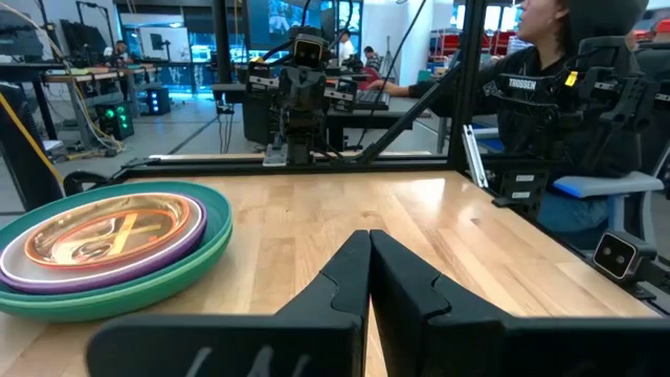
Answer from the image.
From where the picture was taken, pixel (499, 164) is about 0.697 meters away.
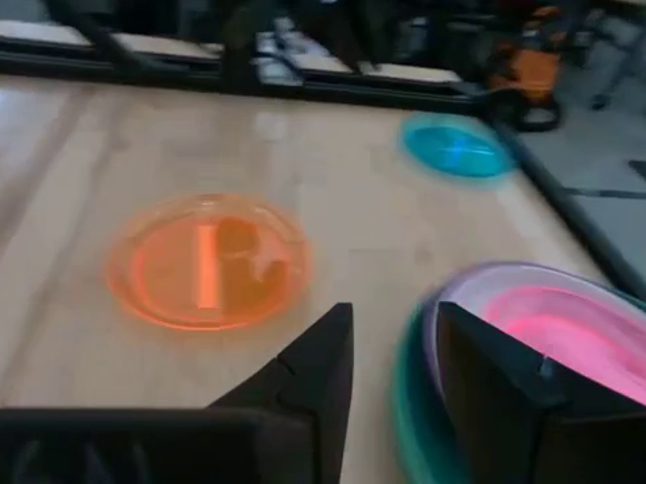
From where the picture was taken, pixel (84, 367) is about 0.284 meters away.
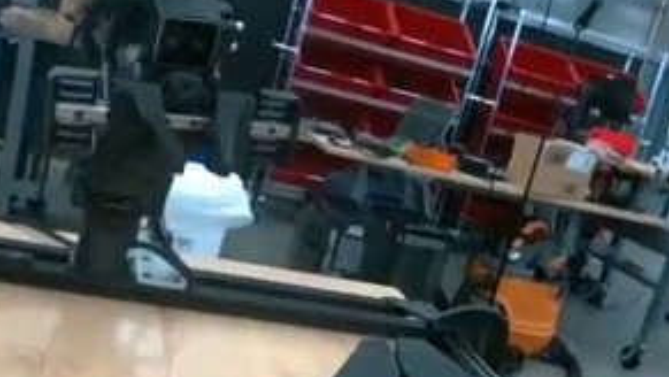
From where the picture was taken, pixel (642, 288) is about 4.667 meters away.
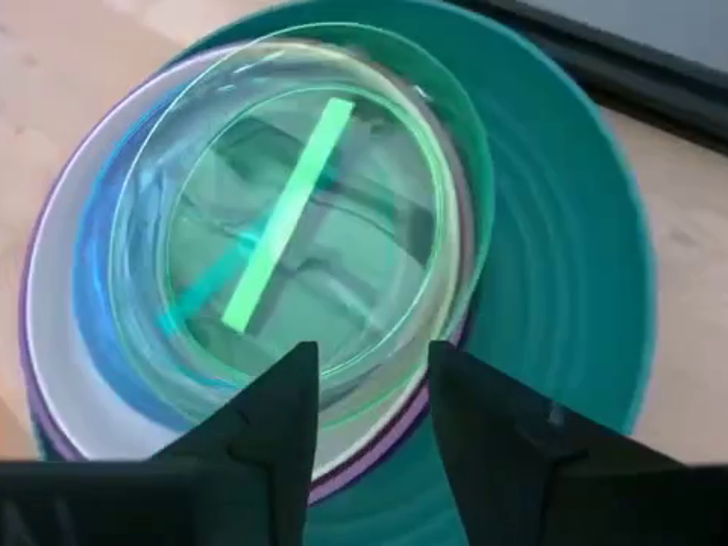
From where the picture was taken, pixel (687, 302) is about 0.201 meters away.
